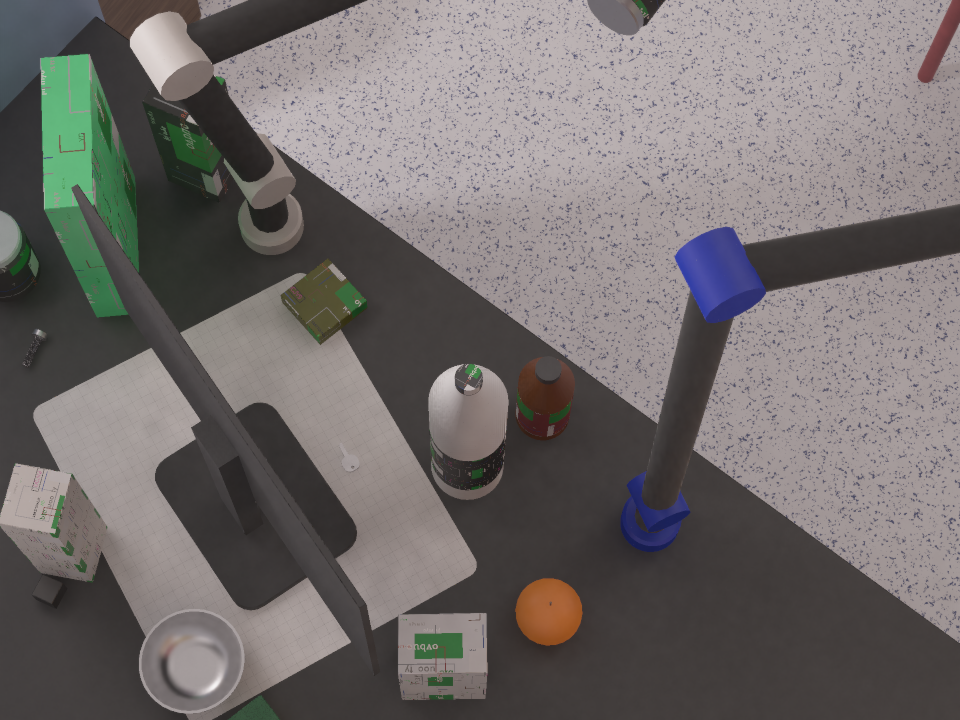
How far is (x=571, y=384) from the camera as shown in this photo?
2160mm

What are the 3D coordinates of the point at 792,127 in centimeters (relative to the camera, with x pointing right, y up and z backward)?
(55.1, 41.0, -326.4)

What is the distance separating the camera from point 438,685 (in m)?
2.067

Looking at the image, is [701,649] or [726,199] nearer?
[701,649]

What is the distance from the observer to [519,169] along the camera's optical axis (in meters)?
3.230

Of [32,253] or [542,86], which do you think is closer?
[32,253]

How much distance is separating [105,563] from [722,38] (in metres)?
1.646

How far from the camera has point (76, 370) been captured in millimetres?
2287

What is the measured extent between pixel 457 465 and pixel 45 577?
50.4cm

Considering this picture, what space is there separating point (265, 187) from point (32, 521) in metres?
0.477

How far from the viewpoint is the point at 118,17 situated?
3.047 m

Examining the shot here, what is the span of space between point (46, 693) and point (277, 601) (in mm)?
285

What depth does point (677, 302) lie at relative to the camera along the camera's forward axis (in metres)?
3.145

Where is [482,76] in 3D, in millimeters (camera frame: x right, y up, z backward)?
(4, 504, -3294)

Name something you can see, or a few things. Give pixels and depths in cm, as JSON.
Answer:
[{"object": "bolt", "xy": [34, 346], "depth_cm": 228.4}, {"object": "bottle", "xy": [467, 430], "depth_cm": 200.8}]

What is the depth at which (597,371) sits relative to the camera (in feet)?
10.168

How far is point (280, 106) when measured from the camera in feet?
10.722

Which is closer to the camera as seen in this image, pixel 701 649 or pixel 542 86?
pixel 701 649
